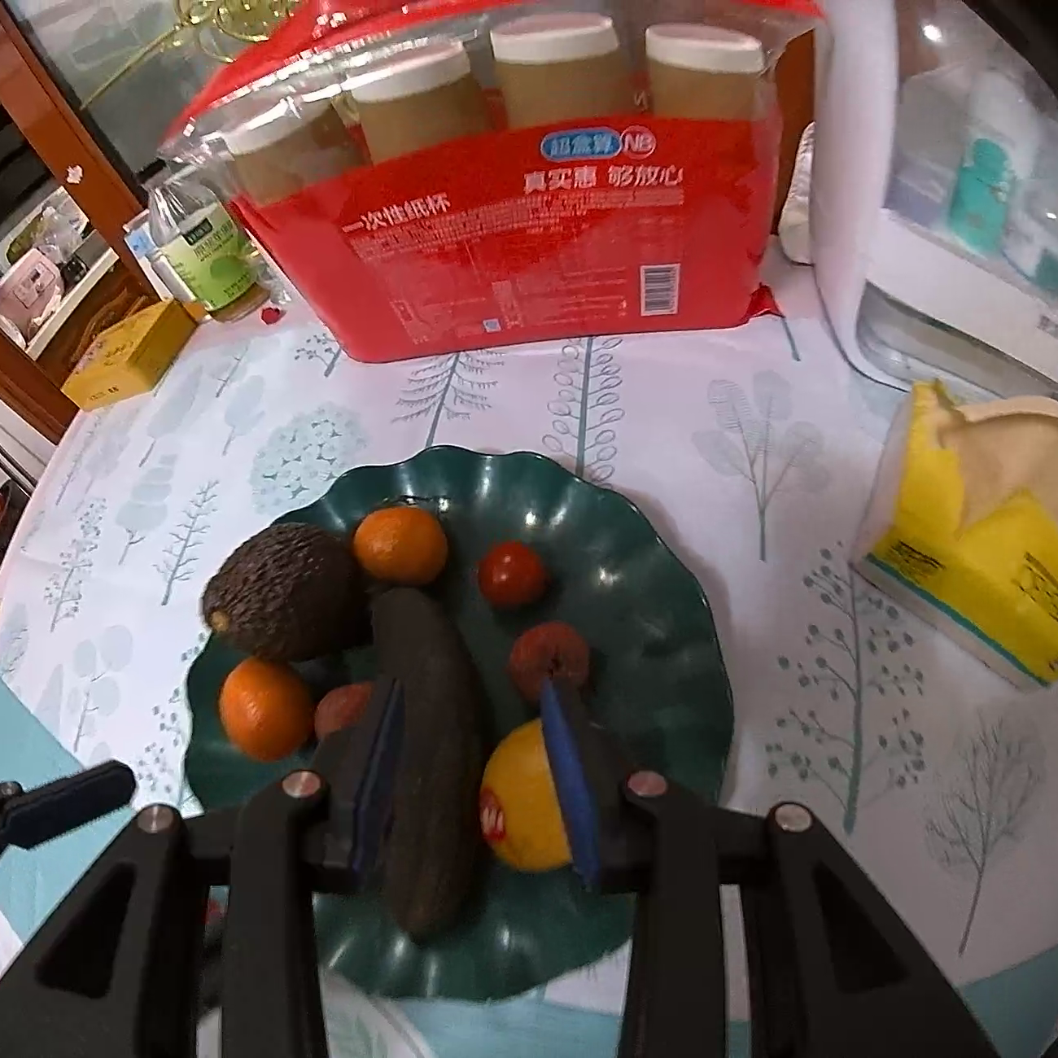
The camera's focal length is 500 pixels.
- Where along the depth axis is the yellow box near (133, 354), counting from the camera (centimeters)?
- 38.2cm
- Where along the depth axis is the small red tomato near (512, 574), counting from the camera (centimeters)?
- 19.5cm
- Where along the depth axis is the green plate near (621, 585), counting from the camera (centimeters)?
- 19.3cm
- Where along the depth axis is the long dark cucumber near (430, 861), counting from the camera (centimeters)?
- 14.8cm
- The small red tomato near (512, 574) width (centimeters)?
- 2.7cm
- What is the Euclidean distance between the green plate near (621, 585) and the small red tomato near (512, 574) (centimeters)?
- 4.4cm
